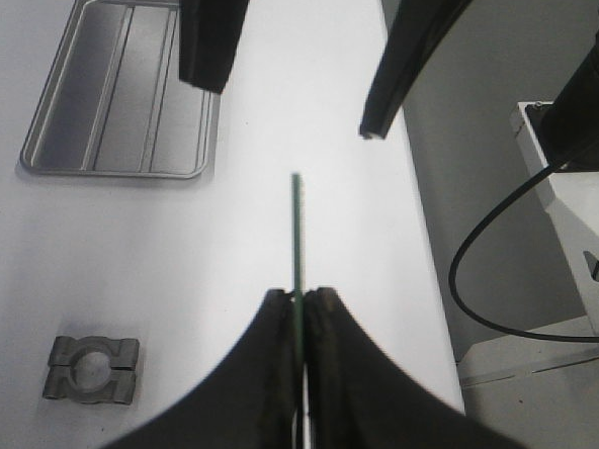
Query: How far does the camera sit from pixel (205,328)? Round it.
Result: 14 inches.
Query: From the camera's point of view, which is nearer: pixel (576,401) or pixel (426,339)?
Result: Pixel (426,339).
Query: Please report the distance between the lens and pixel (37,329). Round it.
Result: 13 inches.
Query: How far into the scene is pixel (502,425), counting from the camera? Round it.
Result: 28 inches.
Query: So which is further, pixel (265,308) or pixel (140,338)?
Result: Pixel (140,338).
Query: How much distance lies between pixel (576,401) and pixel (265,308), point to point? Round it.
Result: 25 inches.
Query: What is the direct line distance between pixel (140,338) and pixel (426,339)? Round it.
Result: 8 inches.
